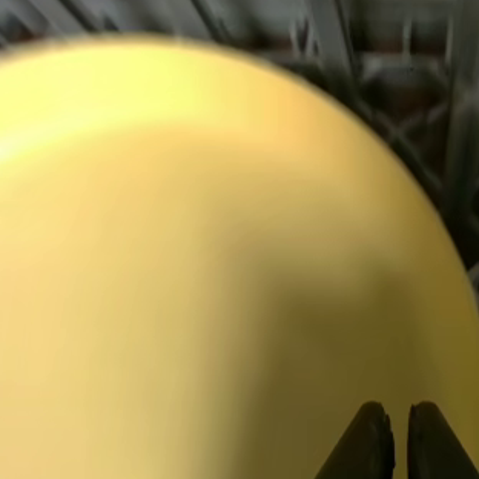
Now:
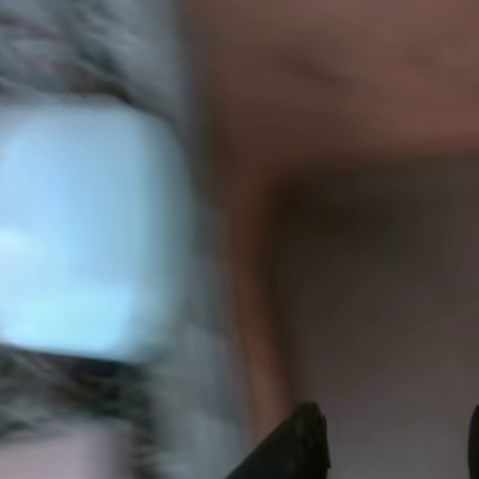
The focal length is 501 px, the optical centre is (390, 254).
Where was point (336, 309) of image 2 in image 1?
out of view
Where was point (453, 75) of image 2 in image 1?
out of view
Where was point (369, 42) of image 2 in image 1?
out of view
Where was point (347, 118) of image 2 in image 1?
out of view
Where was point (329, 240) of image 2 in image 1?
out of view
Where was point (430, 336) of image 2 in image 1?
out of view
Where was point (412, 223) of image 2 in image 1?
out of view
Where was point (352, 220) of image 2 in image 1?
out of view
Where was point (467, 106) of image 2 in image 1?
out of view
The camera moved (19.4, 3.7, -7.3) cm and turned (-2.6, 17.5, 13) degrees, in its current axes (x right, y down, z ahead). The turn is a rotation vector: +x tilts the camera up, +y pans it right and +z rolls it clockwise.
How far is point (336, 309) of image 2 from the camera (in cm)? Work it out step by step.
Same point in image 1: out of view, so can't triangulate
Estimated depth ≈ 30.5 cm
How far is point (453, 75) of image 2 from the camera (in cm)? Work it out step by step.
Same point in image 1: out of view, so can't triangulate
Estimated depth ≈ 36.6 cm
